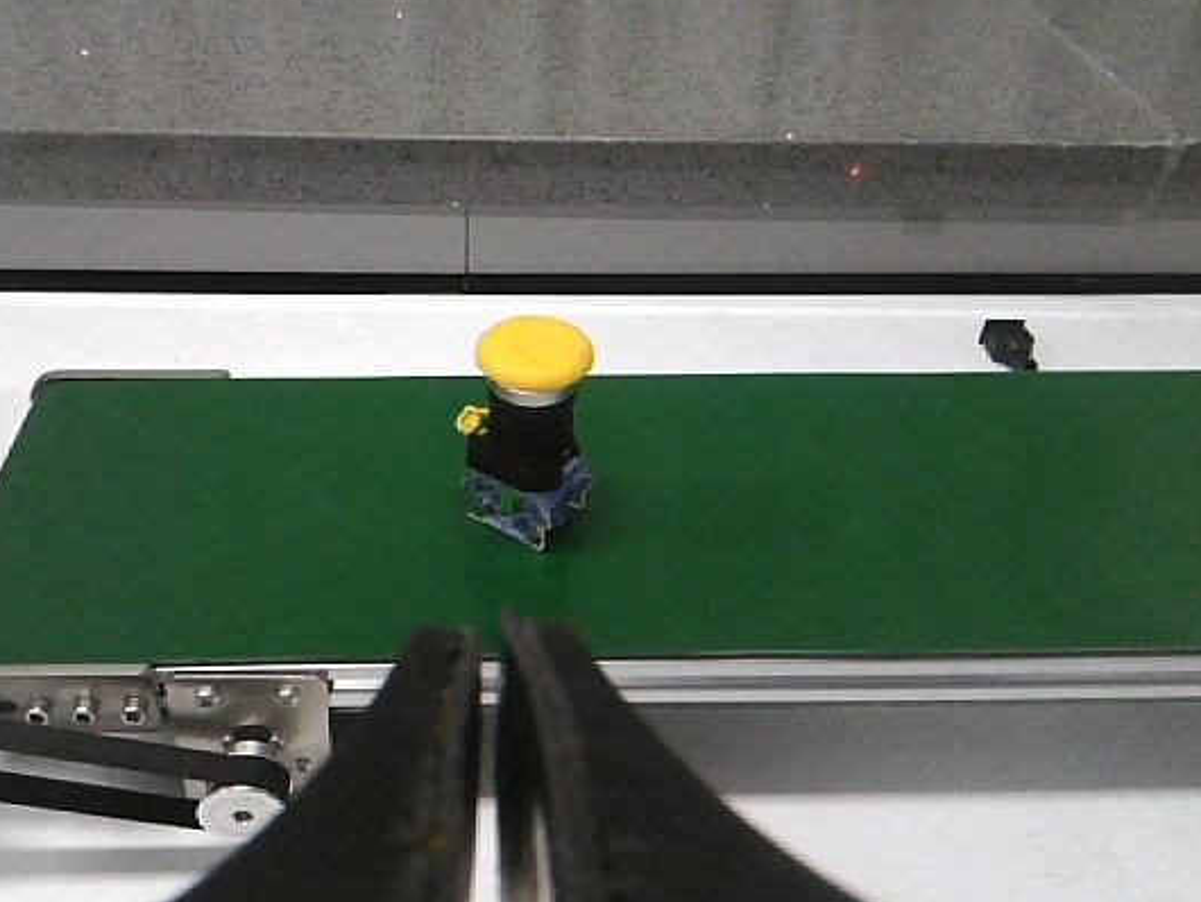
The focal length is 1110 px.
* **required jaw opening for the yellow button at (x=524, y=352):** 3.6 cm
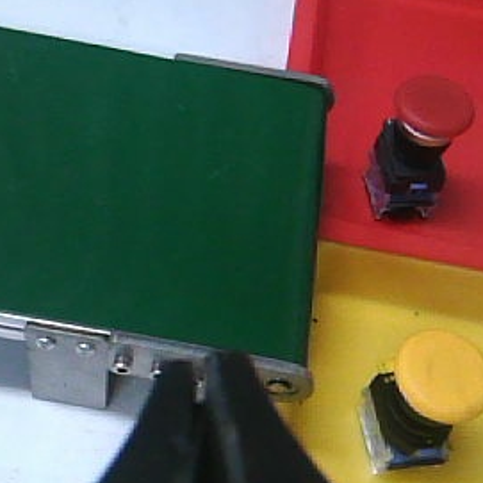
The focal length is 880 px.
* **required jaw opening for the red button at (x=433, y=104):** 3.6 cm
